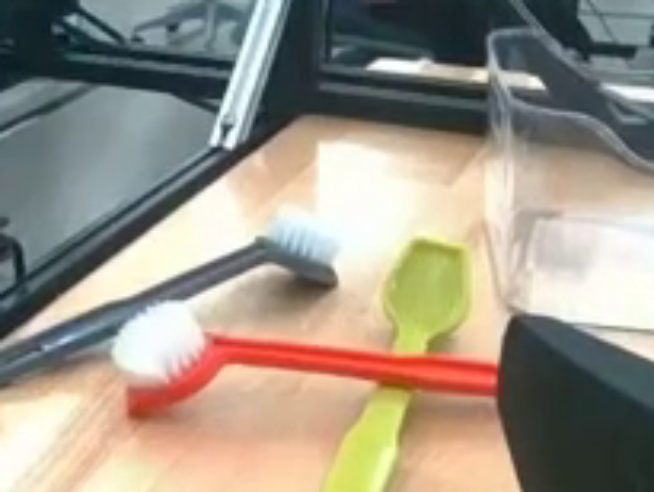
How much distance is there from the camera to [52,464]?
1.298 feet

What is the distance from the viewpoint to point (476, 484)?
1.331ft

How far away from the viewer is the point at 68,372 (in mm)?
456

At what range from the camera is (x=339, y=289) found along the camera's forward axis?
547mm

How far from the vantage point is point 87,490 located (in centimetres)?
38.3

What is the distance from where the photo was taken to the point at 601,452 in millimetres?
94

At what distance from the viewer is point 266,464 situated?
1.336 feet

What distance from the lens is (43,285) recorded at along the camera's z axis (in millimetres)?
532
